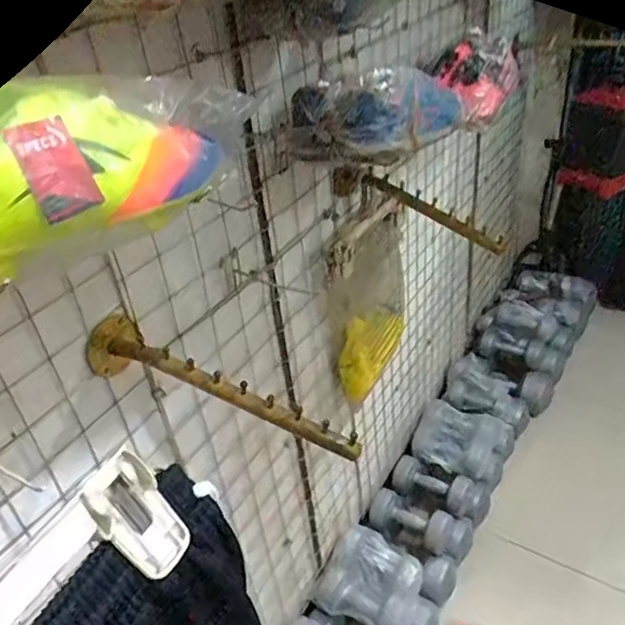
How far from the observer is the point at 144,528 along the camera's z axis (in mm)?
287

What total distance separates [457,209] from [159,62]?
111.8 cm

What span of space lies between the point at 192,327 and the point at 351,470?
70.7 centimetres

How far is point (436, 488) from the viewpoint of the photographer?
4.851ft

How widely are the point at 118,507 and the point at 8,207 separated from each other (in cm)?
17.0

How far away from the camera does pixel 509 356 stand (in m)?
1.872

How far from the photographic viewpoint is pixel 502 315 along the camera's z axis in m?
1.872

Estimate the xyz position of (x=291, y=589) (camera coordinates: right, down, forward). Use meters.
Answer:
(-0.044, 0.579, 1.213)

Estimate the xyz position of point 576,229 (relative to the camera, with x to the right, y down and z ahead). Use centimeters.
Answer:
(88.0, -27.7, 193.4)

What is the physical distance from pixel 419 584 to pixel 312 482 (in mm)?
336

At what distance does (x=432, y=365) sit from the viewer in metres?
1.636

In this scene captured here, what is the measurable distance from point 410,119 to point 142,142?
0.401m

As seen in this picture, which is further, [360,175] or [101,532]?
[360,175]

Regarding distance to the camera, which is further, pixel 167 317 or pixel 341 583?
pixel 341 583

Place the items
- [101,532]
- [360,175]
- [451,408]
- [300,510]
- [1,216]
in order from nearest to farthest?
[101,532] < [1,216] < [360,175] < [300,510] < [451,408]

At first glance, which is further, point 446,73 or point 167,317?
point 446,73

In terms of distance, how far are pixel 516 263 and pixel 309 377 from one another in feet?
4.751

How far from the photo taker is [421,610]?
125.7 cm

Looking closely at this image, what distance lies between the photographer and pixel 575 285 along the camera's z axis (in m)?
2.081

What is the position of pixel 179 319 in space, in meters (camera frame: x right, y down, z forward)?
(-0.164, 0.009, 0.715)

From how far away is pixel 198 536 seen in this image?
30.7cm

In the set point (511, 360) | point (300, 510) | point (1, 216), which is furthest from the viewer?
point (511, 360)

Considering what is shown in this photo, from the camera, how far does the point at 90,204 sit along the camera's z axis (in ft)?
1.130
